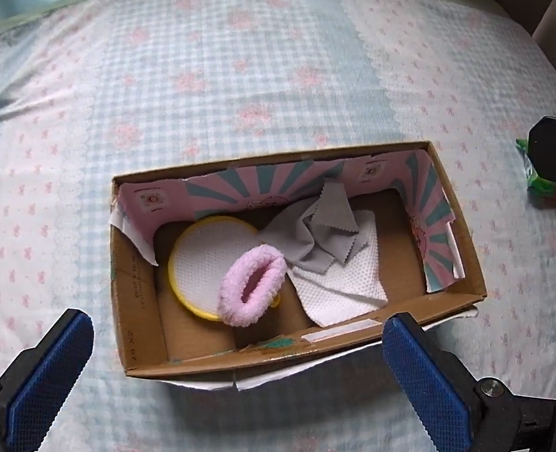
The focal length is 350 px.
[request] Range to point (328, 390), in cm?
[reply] I'd estimate 32.5 cm.
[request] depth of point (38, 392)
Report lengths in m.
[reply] 0.066 m from the camera.
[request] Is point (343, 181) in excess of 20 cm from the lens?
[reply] yes
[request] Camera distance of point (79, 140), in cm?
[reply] Approximately 40.5 cm.
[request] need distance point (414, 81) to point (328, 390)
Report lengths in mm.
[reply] Straight line: 453 mm.
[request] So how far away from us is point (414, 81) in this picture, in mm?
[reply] The depth is 480 mm.
